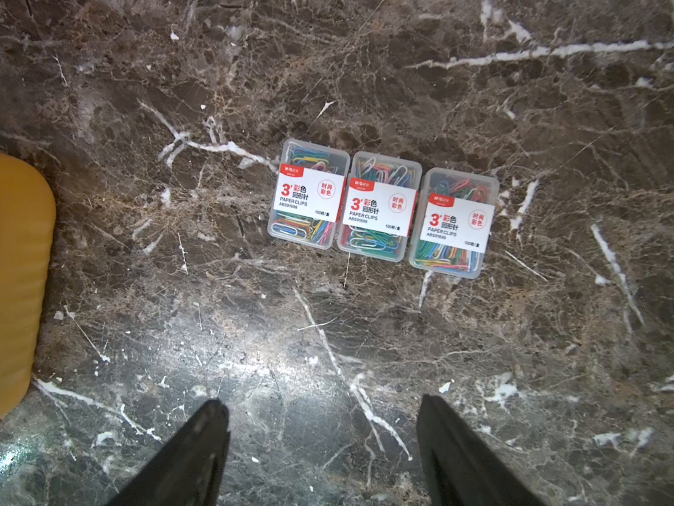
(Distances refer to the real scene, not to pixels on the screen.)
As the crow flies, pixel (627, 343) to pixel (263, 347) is 298 mm.
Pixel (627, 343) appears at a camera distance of 239 mm.
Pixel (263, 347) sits 246 mm from the camera.
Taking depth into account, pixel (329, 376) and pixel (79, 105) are 306 mm apart.
